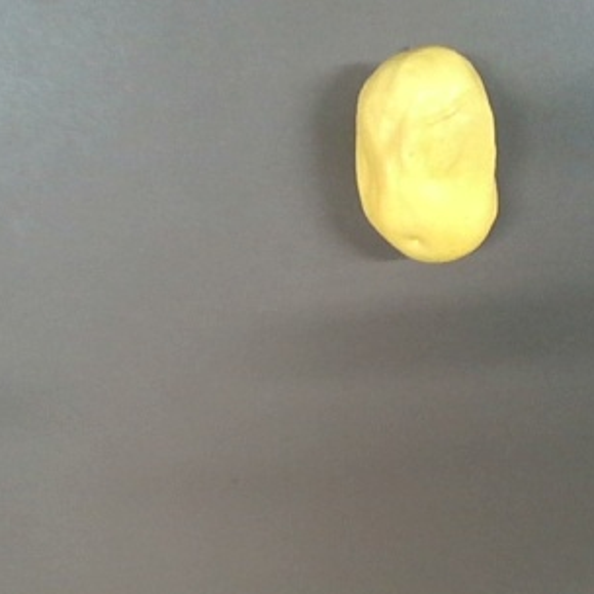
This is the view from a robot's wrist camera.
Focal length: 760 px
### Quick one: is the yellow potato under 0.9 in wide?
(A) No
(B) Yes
(A)

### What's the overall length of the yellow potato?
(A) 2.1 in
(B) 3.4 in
(B)

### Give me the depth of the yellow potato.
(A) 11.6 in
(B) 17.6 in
(A)

